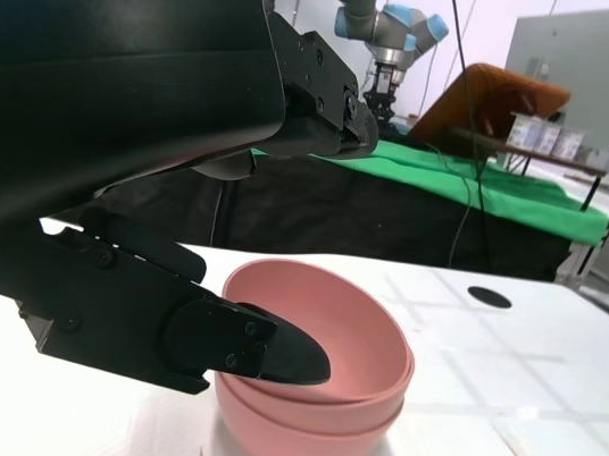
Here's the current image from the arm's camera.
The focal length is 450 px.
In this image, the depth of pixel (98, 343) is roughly 9 centimeters.
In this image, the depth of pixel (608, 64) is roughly 117 centimeters.
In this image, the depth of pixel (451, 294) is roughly 60 centimeters.
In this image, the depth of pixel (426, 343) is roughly 46 centimeters.
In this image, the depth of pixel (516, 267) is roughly 92 centimeters.
